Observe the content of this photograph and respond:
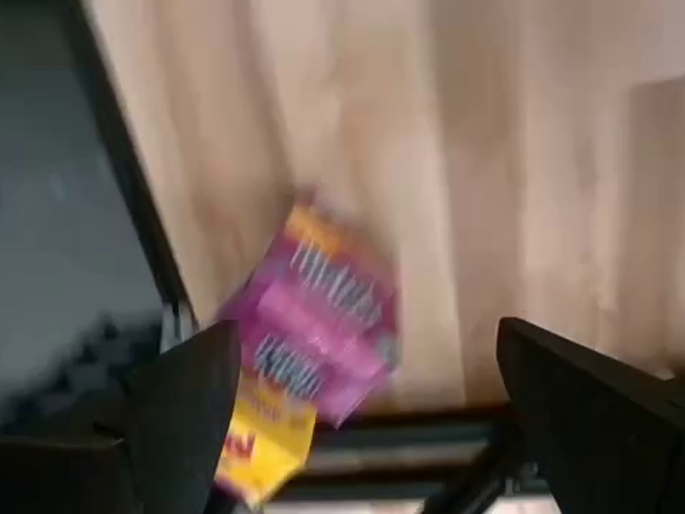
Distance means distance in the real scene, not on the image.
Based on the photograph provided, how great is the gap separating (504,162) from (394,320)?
0.387 feet

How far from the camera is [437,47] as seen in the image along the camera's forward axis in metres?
0.249

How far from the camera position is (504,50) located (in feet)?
0.809

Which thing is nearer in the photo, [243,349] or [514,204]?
[243,349]

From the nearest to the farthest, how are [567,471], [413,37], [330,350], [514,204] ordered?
[567,471] → [330,350] → [413,37] → [514,204]

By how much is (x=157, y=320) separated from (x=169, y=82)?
169mm

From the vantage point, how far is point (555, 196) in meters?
0.274

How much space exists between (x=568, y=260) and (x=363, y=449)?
7.68 inches

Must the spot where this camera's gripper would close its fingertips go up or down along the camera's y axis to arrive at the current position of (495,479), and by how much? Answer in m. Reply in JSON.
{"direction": "down", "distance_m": 0.116}

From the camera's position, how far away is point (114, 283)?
0.332 m

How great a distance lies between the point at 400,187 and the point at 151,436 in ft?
0.773

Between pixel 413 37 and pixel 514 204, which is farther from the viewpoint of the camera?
pixel 514 204

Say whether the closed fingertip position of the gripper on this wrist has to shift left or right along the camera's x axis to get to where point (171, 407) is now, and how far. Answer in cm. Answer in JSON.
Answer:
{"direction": "left", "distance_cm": 3.4}

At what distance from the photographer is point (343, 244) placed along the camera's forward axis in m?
0.253

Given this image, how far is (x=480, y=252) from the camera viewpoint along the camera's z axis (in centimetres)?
29.2

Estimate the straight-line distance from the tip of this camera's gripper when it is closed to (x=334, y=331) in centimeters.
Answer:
7.7

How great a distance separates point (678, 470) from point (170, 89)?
0.287 metres

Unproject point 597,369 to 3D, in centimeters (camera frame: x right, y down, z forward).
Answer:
(4.3, 1.9, 7.9)

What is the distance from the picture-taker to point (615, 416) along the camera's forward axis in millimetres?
69

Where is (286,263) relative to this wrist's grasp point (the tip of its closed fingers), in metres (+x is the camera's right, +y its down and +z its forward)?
(-0.032, -0.016, 0.087)

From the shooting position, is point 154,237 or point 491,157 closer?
point 491,157

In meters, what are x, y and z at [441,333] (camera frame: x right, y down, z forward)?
(0.067, 0.052, 0.318)

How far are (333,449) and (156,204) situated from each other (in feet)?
0.715

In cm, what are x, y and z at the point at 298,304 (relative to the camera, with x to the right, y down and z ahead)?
(-1.7, 1.9, 18.2)

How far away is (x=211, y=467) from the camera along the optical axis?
8.9 centimetres

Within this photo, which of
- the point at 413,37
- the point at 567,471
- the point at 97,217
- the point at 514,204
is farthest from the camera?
the point at 97,217

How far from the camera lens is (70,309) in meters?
0.346
